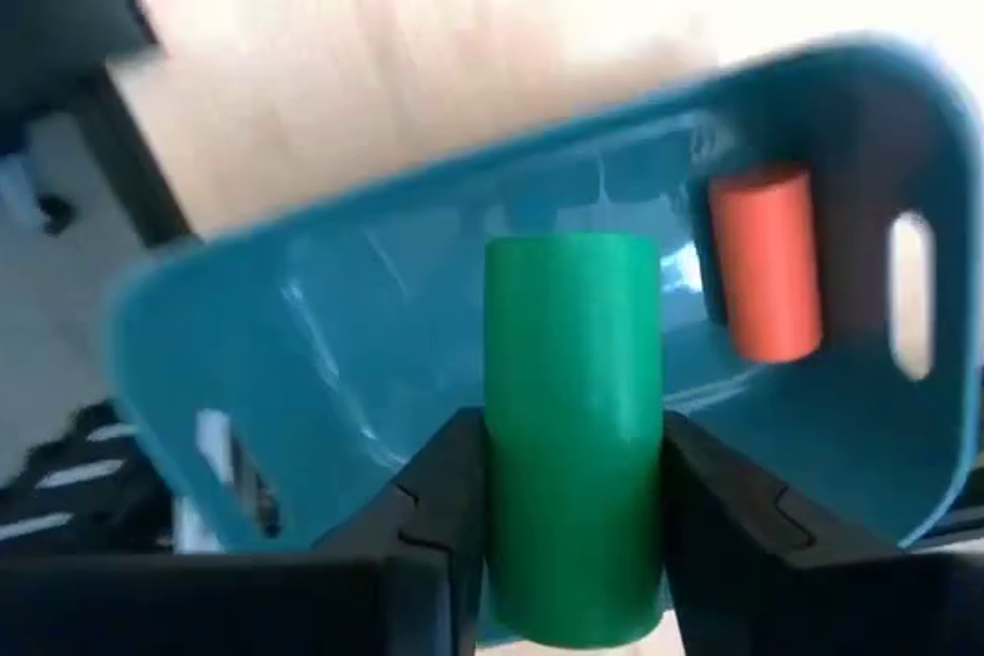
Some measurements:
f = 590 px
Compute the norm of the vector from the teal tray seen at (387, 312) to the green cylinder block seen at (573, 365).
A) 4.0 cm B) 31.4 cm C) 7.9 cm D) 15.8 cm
D
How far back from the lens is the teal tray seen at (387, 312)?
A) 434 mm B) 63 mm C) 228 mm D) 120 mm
C
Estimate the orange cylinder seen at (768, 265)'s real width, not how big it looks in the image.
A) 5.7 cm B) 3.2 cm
B
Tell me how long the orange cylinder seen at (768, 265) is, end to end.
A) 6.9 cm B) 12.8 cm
A
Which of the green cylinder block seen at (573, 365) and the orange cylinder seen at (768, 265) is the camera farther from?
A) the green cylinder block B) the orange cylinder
B
